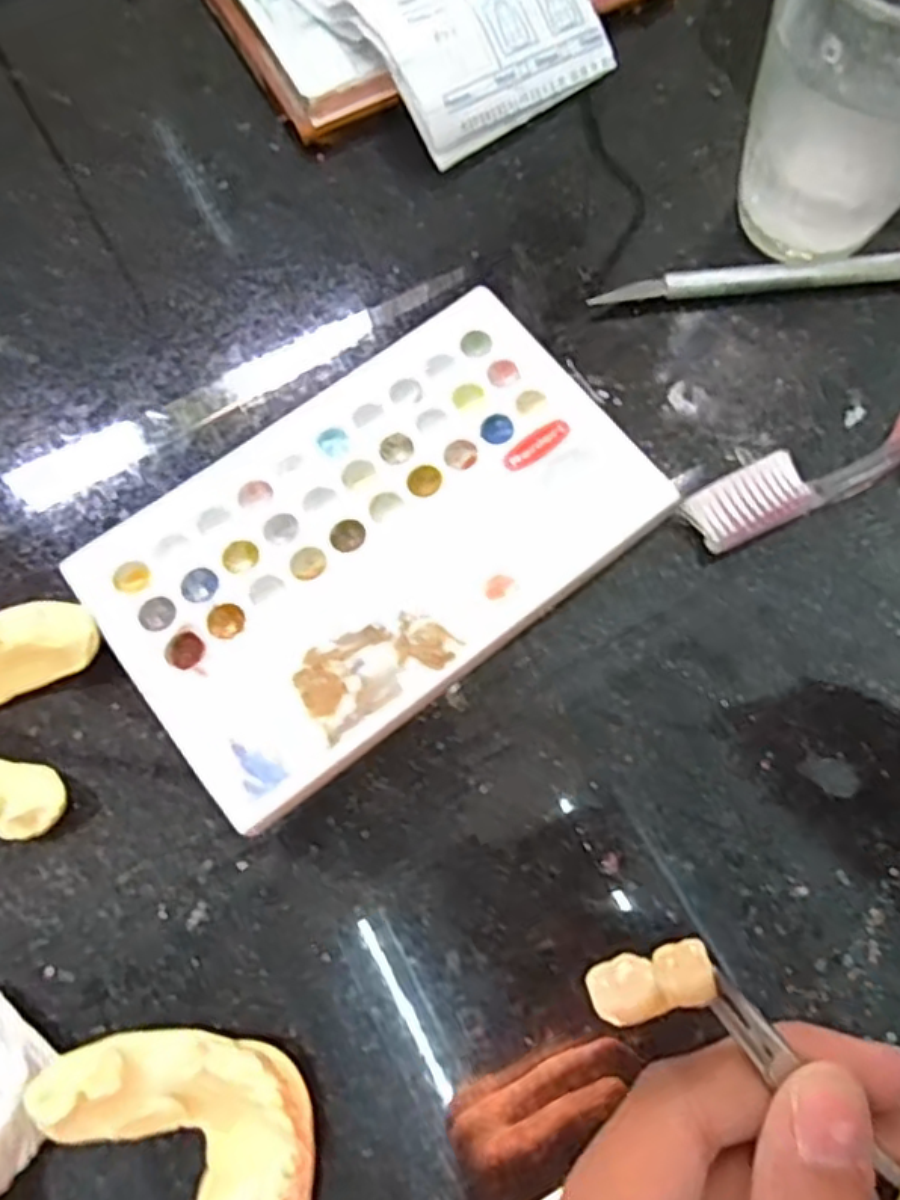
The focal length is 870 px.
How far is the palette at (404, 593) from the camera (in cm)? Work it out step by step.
Endpoints: (150, 709), (591, 395)
Real size ~ 15.8 cm
Apparent size = sqrt((591 - 150)**2 + (709 - 395)**2) = 541 px
Depth = focal length * real size / apparent size = 870 * 15.8 / 541 = 25.4 cm
